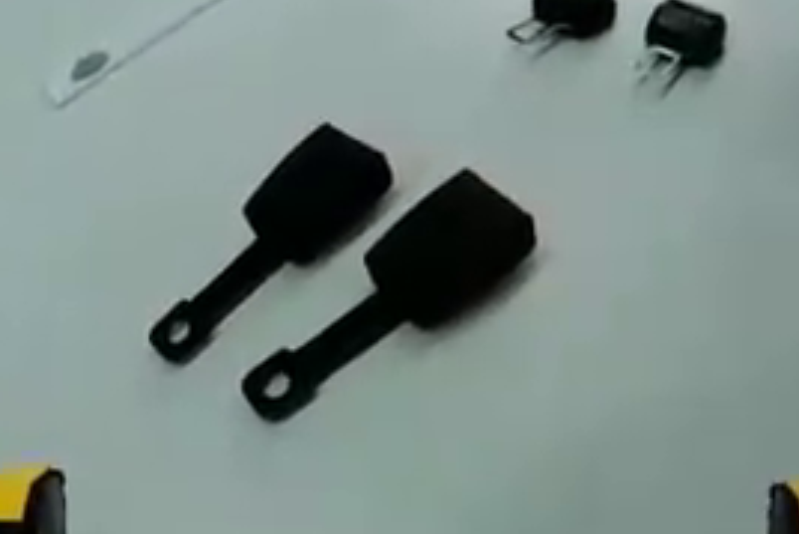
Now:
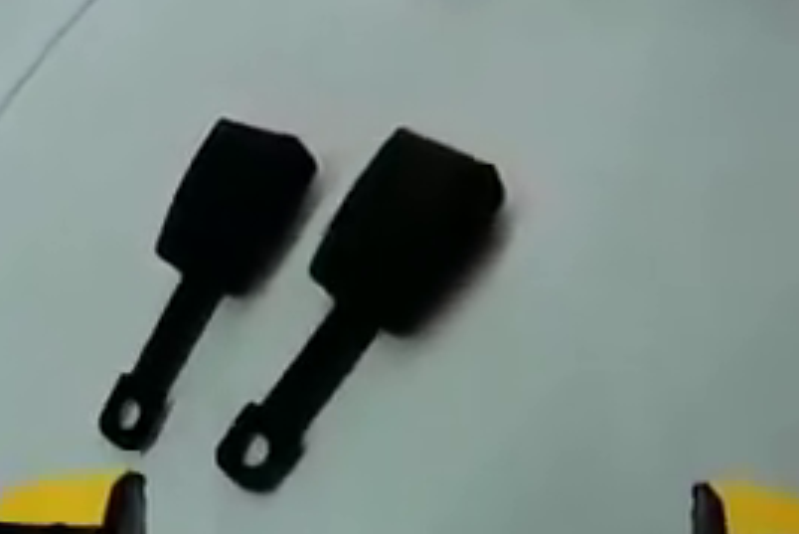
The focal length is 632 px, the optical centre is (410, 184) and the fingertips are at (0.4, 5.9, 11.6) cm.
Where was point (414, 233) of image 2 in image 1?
[455, 254]
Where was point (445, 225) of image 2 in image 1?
[482, 254]
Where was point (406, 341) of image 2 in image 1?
[427, 335]
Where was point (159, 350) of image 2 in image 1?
[219, 289]
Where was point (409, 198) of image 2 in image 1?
[459, 226]
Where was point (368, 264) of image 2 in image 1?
[412, 267]
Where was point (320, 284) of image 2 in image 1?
[368, 273]
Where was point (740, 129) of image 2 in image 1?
[746, 243]
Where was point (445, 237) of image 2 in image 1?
[480, 264]
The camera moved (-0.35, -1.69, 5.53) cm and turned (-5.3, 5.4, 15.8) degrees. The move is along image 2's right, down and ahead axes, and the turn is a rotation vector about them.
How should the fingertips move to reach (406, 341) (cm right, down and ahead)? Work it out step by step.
Match in image 1: (427, 335)
Lens distortion: small
With the camera's turn undone = (427, 335) rotated by (5.3, -5.4, -15.8) degrees = (400, 273)
Parallax in y = 273 − 341 = -68 px
Pixels from centre = 273 − 184 = 89 px
Depth = (focal length × move down − pixels from centre × move ahead) ÷ parallax = (632 × (-1.69) − 89 × 5.53) ÷ (-68) = (-1068.08 − 492.17) ÷ (-68) = -1560.25 ÷ (-68) = 22.9 cm
Right of the camera = (x − centre x) × depth ÷ focal length = (406 − 410) × 22.9 ÷ 632 = -0.1 cm
Down from the camera = (y − centre y) × depth ÷ focal length = (341 − 184) × 22.9 ÷ 632 = 5.7 cm
From the fingertips = (right, down, depth) − fingertips = (-0.1, 5.7, 22.9) − (0.4, 5.9, 11.6) = (-0.5, -0.2, 11.3) cm
Between the fingers? no
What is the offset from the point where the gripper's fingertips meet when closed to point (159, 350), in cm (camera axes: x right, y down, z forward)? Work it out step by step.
Match in image 1: (219, 289)
Lens distortion: too large to triangulate
Estimated depth ≈ 24.9 cm
Right of the camera ≈ -10.8 cm
Down from the camera ≈ 7.1 cm
From the fingertips = (right, down, depth) − fingertips = (-10.8, 7.1, 24.9) − (0.4, 5.9, 11.6) = (-11.2, 1.2, 13.3) cm
Between the fingers? no
